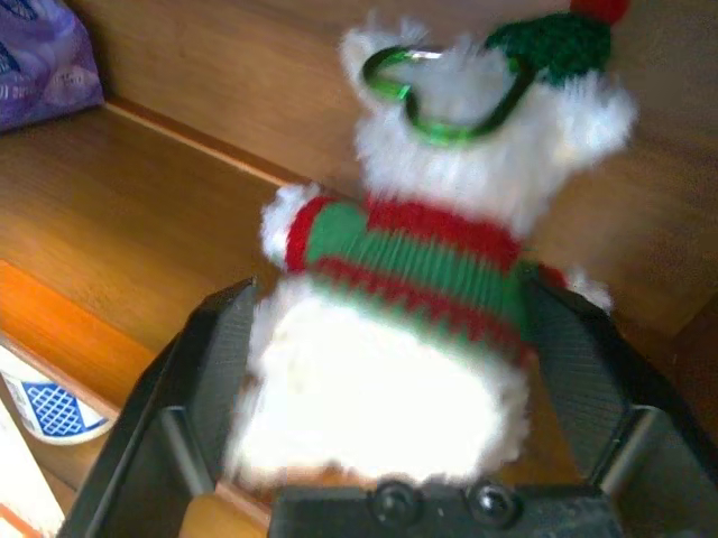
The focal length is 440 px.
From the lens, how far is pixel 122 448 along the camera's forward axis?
64 mm

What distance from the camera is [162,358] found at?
0.261 feet

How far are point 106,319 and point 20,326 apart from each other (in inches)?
1.06

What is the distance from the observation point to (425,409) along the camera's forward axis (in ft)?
0.349

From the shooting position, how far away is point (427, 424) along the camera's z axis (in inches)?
4.19

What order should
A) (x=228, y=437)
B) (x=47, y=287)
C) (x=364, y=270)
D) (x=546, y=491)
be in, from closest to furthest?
(x=546, y=491), (x=228, y=437), (x=364, y=270), (x=47, y=287)

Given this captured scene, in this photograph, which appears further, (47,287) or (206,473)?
(47,287)

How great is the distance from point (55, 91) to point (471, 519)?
0.302 metres

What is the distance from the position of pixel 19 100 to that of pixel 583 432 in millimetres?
296

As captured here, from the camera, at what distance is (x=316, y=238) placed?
0.133 m

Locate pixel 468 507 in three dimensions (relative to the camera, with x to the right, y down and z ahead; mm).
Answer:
(16, 34, 62)

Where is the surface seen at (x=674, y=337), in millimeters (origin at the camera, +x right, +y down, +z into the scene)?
(156, 33, 212)

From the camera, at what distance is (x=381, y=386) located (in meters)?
0.108

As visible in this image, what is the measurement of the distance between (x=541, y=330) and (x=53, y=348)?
15.5 centimetres

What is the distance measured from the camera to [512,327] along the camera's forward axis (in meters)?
0.113

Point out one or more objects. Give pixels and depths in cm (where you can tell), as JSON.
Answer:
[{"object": "purple box", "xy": [39, 62], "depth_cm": 23.7}, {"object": "toy", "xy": [432, 293], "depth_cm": 11.3}, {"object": "white bottle", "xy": [44, 409]}]

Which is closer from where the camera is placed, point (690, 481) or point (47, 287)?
point (690, 481)

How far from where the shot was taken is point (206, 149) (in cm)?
27.7
